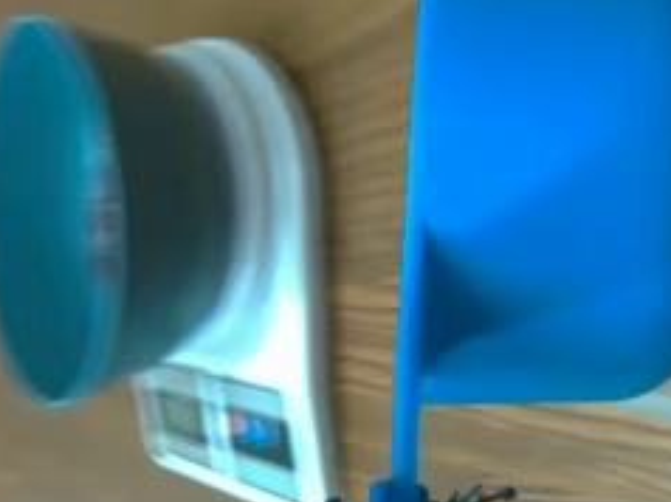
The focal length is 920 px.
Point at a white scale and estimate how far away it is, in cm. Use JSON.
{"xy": [232, 410], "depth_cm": 44.0}
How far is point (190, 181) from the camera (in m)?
0.360
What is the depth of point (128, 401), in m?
0.568
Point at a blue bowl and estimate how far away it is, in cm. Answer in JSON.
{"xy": [102, 148], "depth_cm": 33.3}
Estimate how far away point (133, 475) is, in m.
0.565
